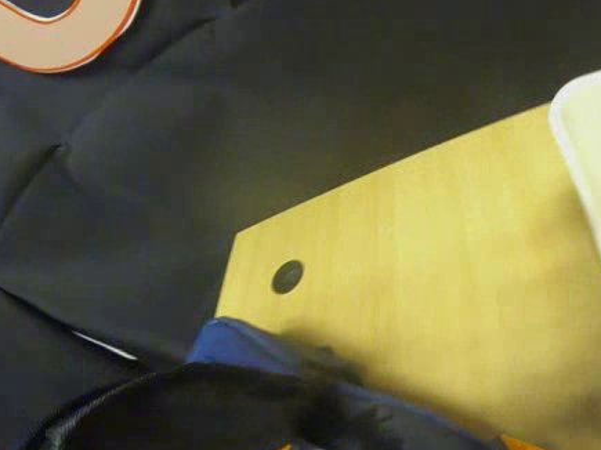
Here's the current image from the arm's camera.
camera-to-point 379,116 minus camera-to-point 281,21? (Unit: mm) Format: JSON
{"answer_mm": 112}
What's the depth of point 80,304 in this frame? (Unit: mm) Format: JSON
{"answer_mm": 785}
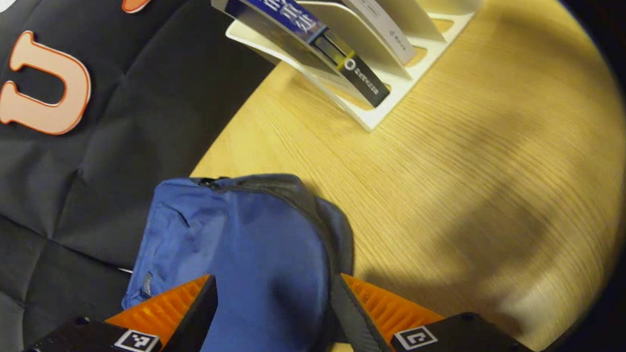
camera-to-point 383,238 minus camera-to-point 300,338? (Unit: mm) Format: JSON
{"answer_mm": 59}
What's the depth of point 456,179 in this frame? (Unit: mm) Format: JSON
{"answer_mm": 195}
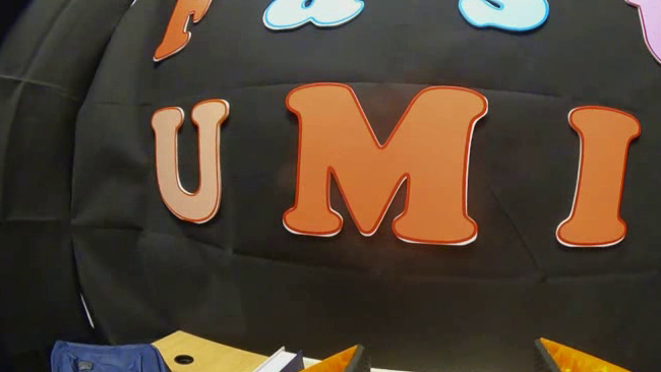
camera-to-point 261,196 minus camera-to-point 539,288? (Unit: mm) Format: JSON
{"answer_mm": 167}
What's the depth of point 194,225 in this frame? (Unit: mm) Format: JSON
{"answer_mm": 757}
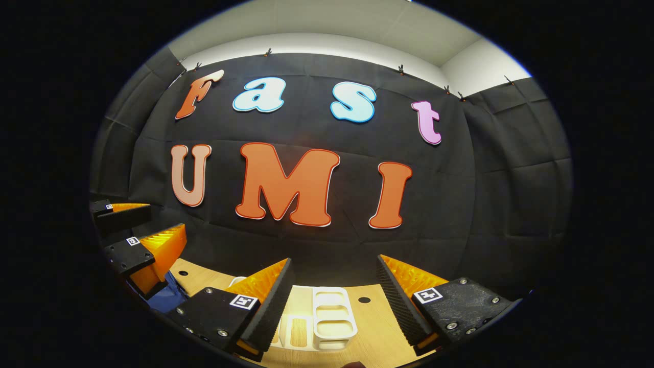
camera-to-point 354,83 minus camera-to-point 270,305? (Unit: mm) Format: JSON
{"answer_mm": 524}
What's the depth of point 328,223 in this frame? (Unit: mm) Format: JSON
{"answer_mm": 607}
